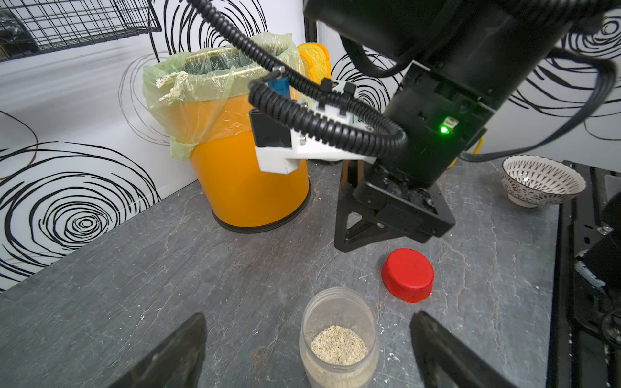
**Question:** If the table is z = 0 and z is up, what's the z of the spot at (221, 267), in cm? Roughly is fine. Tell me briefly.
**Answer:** It's 0 cm up.

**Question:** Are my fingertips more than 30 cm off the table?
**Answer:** No

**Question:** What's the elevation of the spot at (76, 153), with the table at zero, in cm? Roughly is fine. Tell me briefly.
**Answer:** It's 14 cm up.

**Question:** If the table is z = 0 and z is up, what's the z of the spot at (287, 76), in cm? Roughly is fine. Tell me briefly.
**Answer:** Its height is 29 cm.

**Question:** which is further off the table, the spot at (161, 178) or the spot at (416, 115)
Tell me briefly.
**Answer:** It's the spot at (416, 115).

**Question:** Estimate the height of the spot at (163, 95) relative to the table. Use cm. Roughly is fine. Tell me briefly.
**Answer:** Its height is 25 cm.

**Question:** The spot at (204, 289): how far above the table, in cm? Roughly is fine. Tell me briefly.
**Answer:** Its height is 0 cm.

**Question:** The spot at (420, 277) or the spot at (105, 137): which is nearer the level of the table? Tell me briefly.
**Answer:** It's the spot at (420, 277).

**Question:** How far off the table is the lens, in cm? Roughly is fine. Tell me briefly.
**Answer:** It's 33 cm up.

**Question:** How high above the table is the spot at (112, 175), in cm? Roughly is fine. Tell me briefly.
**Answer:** Its height is 8 cm.

